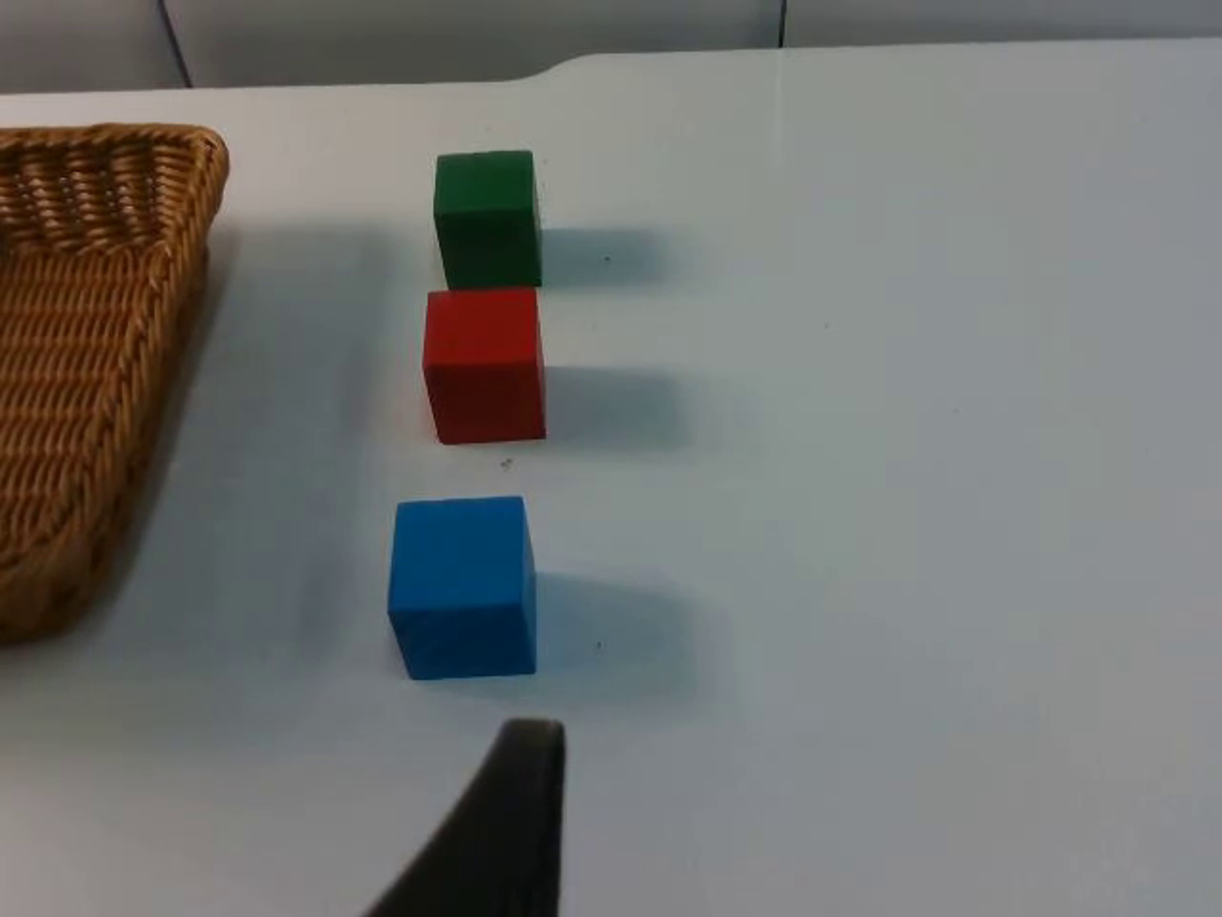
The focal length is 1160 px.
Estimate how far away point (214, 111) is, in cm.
73.0
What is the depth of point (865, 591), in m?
0.47
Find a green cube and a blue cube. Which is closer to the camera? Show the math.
Green cube: pixel (487, 214), depth ≈ 56.6 cm
Blue cube: pixel (463, 587), depth ≈ 41.5 cm
Compare the depths: 41.5 < 56.6
Answer: blue cube
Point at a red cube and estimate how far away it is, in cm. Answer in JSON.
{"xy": [487, 365], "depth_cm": 49.3}
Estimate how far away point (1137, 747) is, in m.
0.42
